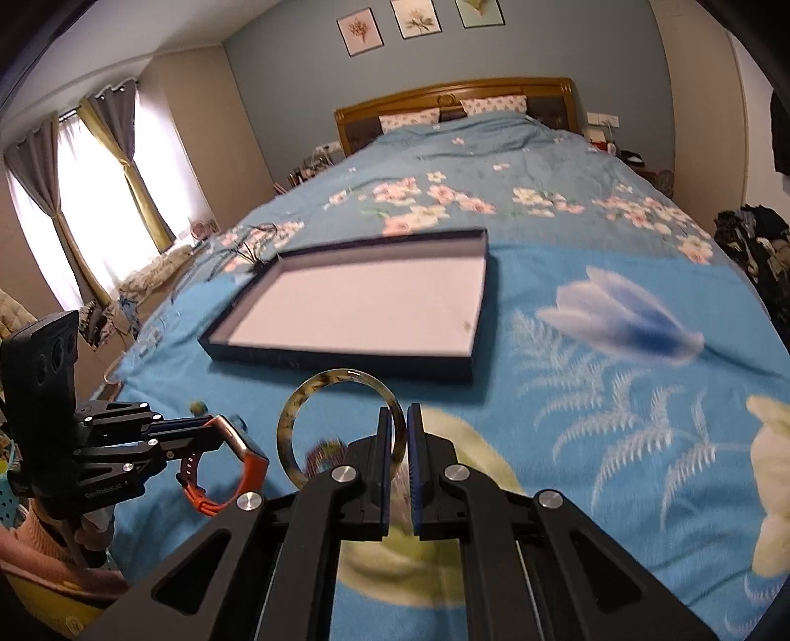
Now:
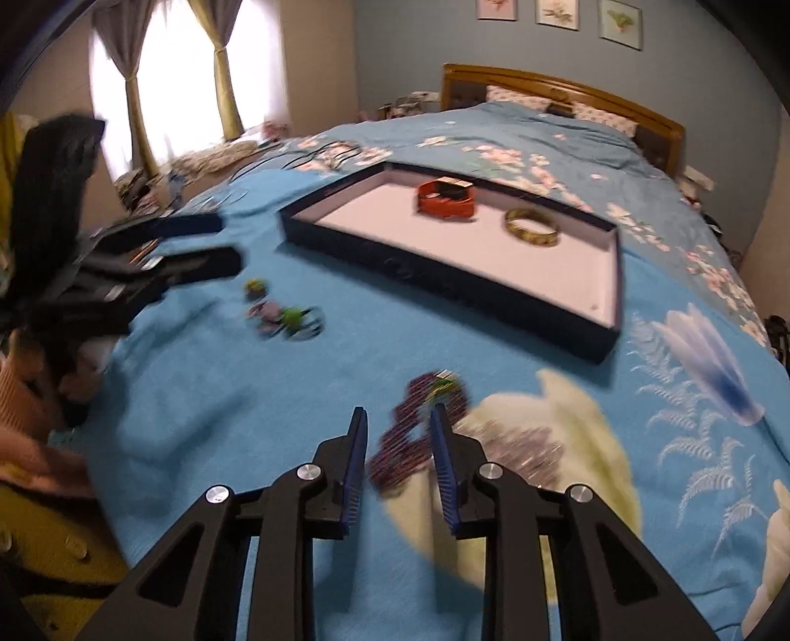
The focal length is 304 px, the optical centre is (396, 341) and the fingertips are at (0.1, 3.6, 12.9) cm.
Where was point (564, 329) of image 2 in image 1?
[427, 368]
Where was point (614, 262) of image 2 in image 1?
[483, 270]
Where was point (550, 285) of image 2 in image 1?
[423, 323]
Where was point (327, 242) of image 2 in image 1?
[240, 354]
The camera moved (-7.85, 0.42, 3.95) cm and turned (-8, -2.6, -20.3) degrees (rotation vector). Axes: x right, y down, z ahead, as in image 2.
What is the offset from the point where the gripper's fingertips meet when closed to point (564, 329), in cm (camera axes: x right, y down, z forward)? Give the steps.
Same point in image 1: (427, 368)
Lens distortion: too large to triangulate
Depth: about 16.6 cm
Right of the camera: about 10.3 cm
Down from the camera: about -0.7 cm
Offset = (right, down, depth) - fingertips = (10.3, -0.7, 16.6) - (0.1, 3.6, 12.9) = (10.2, -4.3, 3.7) cm
Between the fingers? no
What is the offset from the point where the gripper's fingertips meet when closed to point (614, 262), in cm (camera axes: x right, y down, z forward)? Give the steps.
Same point in image 1: (483, 270)
Lens distortion: too large to triangulate
Depth: about 21.6 cm
Right of the camera: about 19.8 cm
Down from the camera: about -7.2 cm
Offset = (right, down, depth) - fingertips = (19.8, -7.2, 21.6) - (0.1, 3.6, 12.9) = (19.7, -10.8, 8.7) cm
Between the fingers? no
